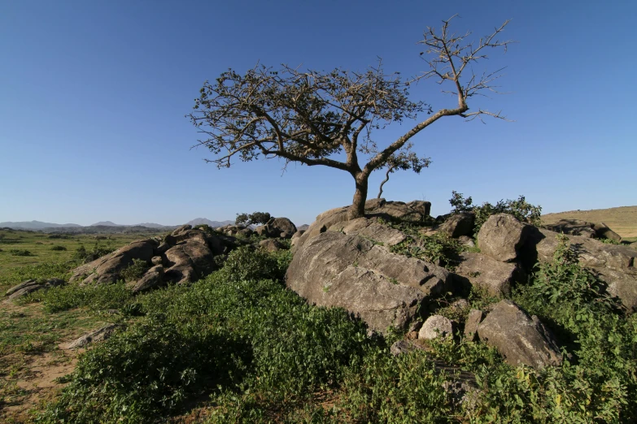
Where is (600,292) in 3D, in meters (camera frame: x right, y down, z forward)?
(7.60, 2.16, 8.97)

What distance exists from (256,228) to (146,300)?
19733mm

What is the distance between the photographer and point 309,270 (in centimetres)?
1214

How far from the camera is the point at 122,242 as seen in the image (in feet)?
224

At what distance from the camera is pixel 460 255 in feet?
38.1

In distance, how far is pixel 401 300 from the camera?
8.96 metres

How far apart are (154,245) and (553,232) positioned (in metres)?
21.9

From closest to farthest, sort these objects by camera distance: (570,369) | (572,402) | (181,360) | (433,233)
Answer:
1. (572,402)
2. (570,369)
3. (181,360)
4. (433,233)

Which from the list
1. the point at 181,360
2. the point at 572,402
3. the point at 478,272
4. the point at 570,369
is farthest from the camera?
the point at 478,272

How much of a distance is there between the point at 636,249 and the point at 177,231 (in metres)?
27.4

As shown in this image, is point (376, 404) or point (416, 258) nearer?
point (376, 404)

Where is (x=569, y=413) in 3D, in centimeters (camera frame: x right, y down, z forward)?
(350, 281, 464)

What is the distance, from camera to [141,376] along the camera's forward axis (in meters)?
6.66

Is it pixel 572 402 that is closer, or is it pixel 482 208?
pixel 572 402

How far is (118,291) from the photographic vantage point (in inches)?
599

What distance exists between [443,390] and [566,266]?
6.46 metres

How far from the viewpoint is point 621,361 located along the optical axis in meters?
5.90

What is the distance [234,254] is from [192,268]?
4.23m

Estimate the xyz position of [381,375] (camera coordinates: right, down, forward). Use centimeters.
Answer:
(120, 314, 639)

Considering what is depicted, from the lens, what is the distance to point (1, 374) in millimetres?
7898

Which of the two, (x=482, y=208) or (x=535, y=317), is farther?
(x=482, y=208)

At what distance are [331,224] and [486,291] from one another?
10.4 meters

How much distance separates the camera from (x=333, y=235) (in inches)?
537
